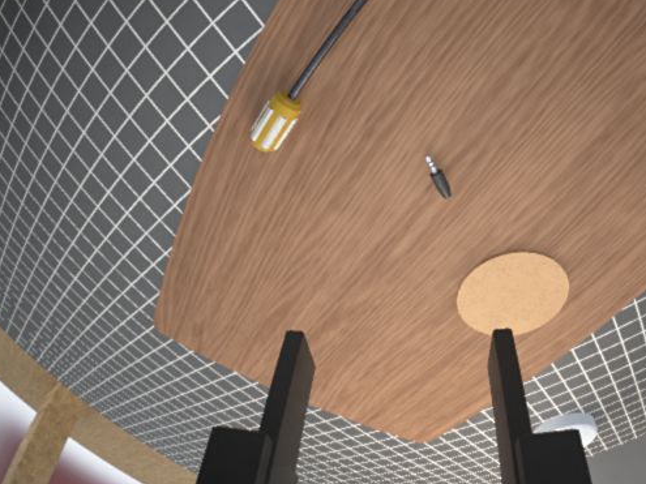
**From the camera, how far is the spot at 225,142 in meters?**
roughly 0.288 m

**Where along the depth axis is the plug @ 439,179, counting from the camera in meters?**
roughly 0.260 m

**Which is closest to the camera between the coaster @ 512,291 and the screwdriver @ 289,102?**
the screwdriver

